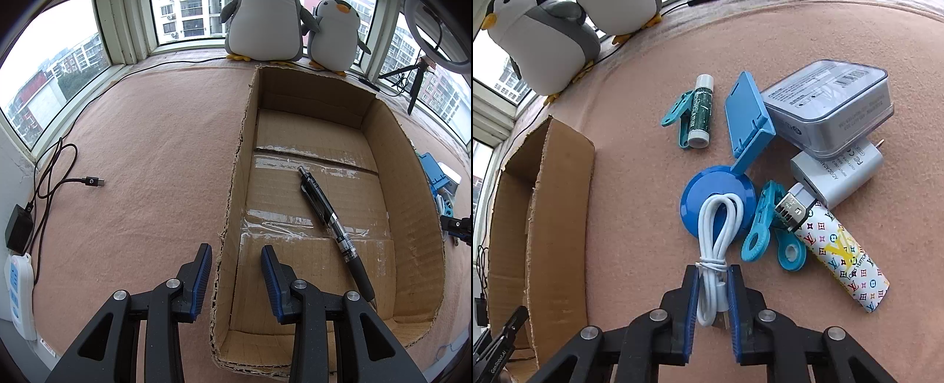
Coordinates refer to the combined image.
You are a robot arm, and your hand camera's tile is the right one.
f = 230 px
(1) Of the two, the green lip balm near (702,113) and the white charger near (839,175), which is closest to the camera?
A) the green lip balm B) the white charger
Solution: B
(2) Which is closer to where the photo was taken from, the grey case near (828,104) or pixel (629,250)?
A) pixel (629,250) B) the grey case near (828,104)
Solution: B
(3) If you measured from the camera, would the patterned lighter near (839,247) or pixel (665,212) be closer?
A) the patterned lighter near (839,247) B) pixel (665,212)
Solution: A
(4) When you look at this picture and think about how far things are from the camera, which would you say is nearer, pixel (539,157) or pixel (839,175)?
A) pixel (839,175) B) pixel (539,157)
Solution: A
